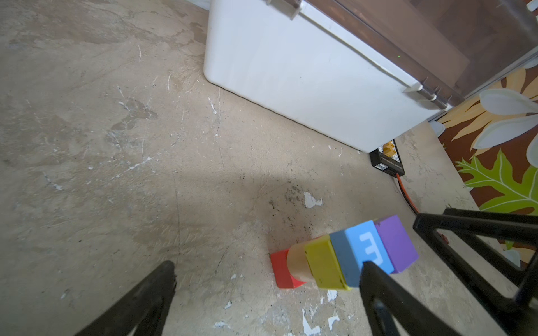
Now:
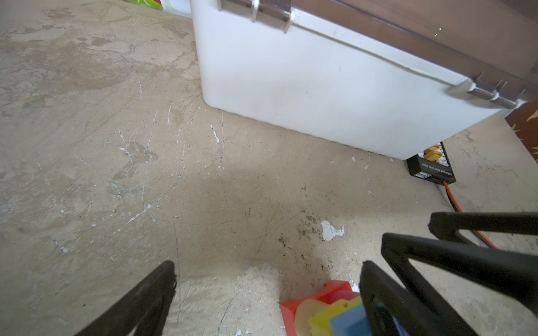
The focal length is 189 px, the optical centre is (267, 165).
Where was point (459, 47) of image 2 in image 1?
[413, 56]
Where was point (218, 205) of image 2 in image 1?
[215, 167]
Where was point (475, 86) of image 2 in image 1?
[422, 88]
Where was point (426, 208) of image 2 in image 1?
[383, 193]
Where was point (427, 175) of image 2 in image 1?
[385, 166]
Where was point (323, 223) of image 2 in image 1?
[305, 193]
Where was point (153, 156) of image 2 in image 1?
[153, 115]
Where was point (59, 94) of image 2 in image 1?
[52, 39]
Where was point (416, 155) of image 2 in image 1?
[377, 149]
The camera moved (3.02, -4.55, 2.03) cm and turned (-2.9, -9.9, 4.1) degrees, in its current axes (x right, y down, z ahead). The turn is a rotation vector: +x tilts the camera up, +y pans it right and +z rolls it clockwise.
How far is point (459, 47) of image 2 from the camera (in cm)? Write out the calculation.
Match in image 1: (413, 56)
Lens distortion: small, but non-square pixels can throw off triangulation
Estimated depth ~ 15.0 cm
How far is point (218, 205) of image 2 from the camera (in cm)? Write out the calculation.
Match in image 1: (215, 167)
Lens distortion: small
Corrected for the turn = (215, 167) rotated by (2.9, 9.9, -4.1) degrees = (249, 160)
Disparity in y = 160 - 205 = -45 px
Pixels from centre = 160 - 165 = -5 px
Depth = (focal length * move down - pixels from centre * move ahead) / disparity = (189 * (-4.55) - (-5) * 2.03) / (-45) = (-859.95 - (-10.15)) / (-45) = -849.8 / (-45) = 18.9 cm
